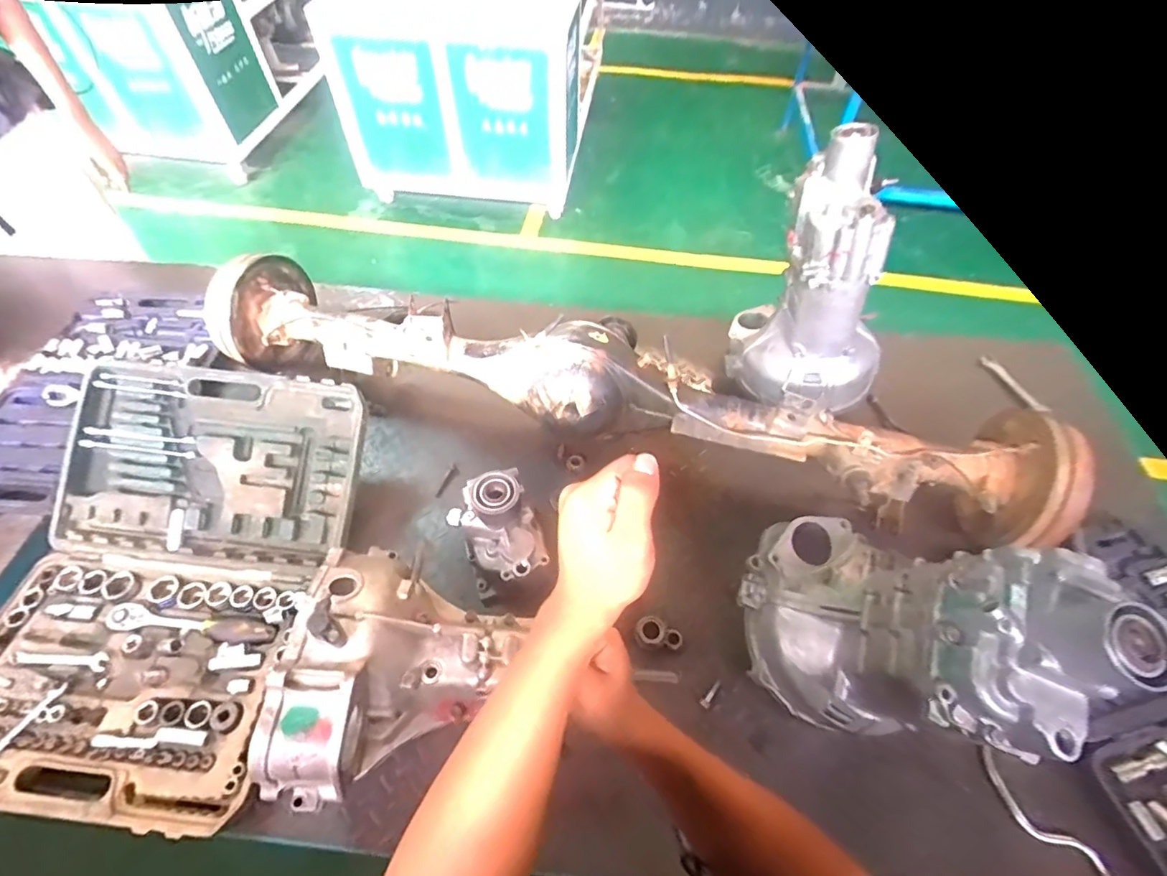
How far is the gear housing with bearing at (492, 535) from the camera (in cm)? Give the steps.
Edge pixels: (480, 475), (531, 597)
Real span ≈ 21.2 cm
Span in pixels = √((531 - 480)² + (597 - 475)²) = 132 px
Focal length ≈ 510 px
Distance from the camera = focal length × real span / span in pixels = 510 × 21.2 / 132 = 81.9 cm
